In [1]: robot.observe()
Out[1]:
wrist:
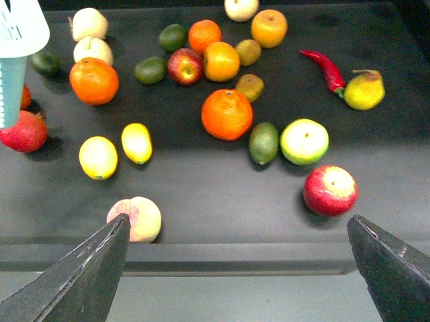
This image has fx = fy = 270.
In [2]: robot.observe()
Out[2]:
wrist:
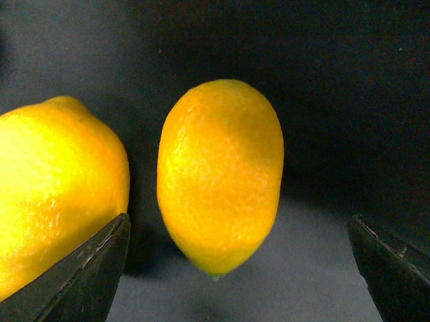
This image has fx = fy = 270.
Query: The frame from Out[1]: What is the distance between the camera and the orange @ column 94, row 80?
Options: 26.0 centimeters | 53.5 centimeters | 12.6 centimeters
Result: 53.5 centimeters
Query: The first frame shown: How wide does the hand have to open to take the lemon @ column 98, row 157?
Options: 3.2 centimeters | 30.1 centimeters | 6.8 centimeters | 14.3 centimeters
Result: 6.8 centimeters
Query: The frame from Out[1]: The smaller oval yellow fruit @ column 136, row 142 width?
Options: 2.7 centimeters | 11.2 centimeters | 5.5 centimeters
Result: 5.5 centimeters
